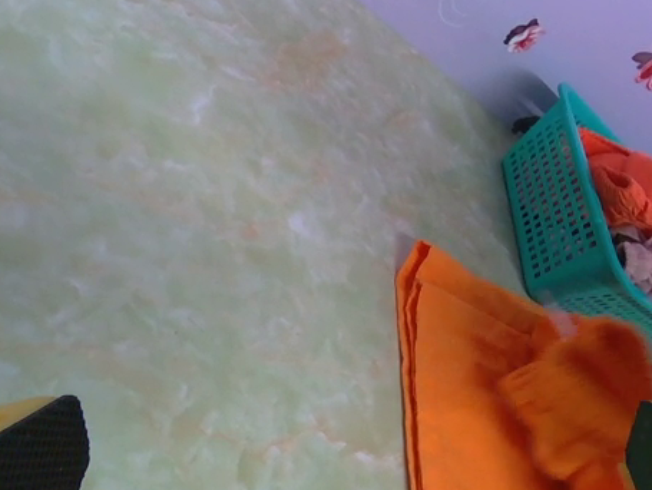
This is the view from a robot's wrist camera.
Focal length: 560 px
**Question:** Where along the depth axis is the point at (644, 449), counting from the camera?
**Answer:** Somewhere near 8.9cm.

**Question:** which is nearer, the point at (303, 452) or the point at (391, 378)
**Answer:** The point at (303, 452) is closer.

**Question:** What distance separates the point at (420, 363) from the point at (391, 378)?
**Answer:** I get 3.1cm.

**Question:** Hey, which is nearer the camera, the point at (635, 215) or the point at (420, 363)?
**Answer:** The point at (420, 363) is in front.

